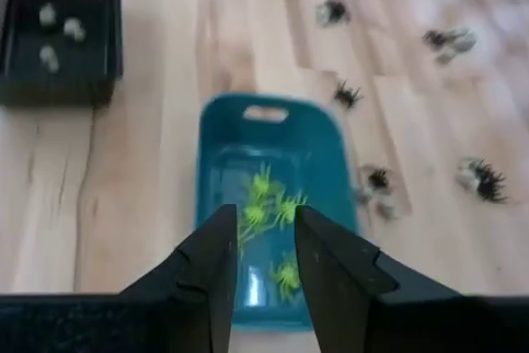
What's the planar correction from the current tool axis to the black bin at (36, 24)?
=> 18.9 cm left, 6.1 cm up
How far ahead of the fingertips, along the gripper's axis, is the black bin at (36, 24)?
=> 24.0 cm
